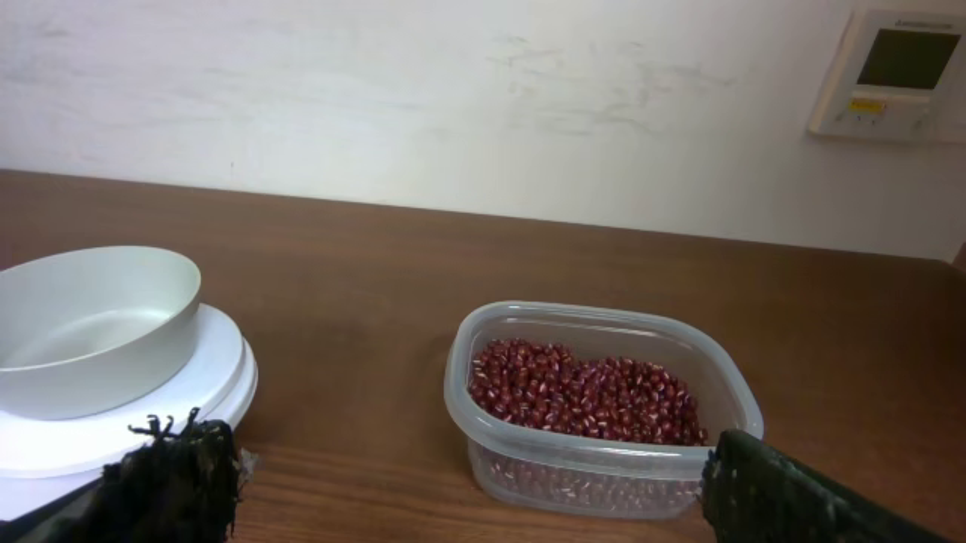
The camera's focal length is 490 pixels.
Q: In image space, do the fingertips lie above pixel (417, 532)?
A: Yes.
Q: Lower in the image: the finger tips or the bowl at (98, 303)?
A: The finger tips are lower in the image.
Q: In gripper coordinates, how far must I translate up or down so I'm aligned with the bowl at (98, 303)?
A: Shift 7.9 cm down.
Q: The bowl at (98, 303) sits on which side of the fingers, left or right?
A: Left, no doubt.
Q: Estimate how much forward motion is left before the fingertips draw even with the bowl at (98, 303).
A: 20.3 cm in the pointing direction.
